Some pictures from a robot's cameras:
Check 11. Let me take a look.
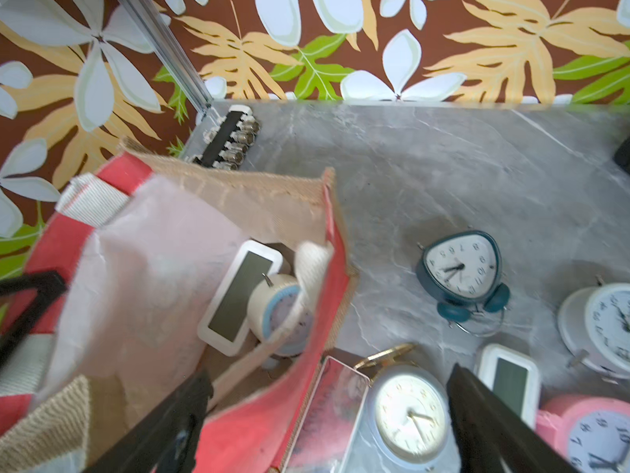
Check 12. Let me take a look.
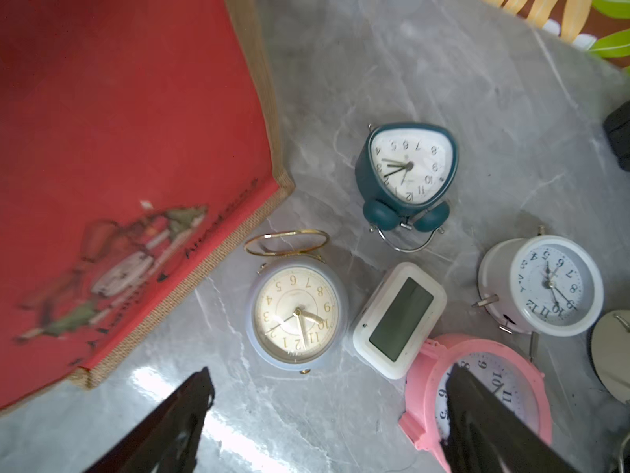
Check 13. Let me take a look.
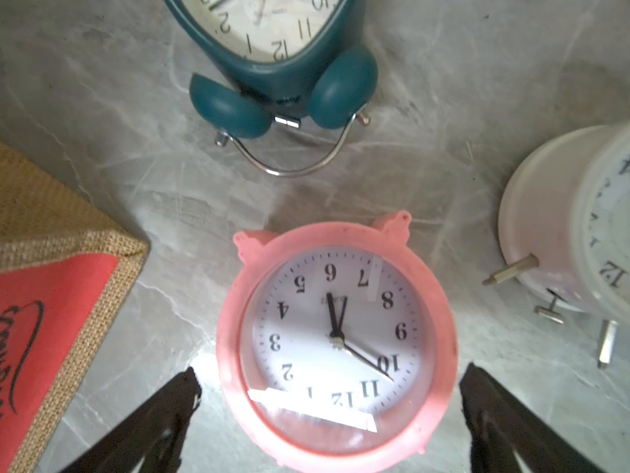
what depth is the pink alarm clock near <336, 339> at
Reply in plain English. 0.119 m.
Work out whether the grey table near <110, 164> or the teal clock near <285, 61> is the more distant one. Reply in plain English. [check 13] The grey table.
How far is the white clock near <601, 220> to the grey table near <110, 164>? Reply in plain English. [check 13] Estimated: 0.250 m.
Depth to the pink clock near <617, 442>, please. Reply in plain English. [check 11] It's roughly 0.233 m from the lens.
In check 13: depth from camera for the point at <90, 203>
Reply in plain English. About 0.160 m.
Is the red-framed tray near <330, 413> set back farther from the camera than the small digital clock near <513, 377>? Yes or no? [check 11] Yes
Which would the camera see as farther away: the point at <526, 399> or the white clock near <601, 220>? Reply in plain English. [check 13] It would be the point at <526, 399>.
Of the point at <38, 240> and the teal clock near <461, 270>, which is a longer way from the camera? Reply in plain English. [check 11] The teal clock near <461, 270> is the farther one.
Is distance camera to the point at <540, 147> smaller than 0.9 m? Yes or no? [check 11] Yes
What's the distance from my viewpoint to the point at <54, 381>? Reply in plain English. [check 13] 0.163 m or so.
